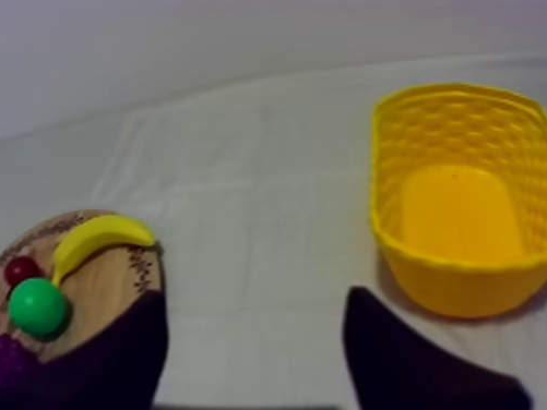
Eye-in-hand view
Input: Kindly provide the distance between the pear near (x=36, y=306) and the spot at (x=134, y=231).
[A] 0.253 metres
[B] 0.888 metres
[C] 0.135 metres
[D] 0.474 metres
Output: C
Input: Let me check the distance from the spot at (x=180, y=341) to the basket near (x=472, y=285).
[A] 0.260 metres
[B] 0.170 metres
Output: A
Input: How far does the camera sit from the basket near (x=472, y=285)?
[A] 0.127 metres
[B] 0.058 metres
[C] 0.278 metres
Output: C
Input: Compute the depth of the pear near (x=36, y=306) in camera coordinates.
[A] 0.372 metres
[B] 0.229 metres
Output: A
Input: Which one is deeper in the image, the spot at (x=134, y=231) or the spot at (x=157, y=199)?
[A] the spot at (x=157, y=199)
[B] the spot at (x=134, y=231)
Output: A
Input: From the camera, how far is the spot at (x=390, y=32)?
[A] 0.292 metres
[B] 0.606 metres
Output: B
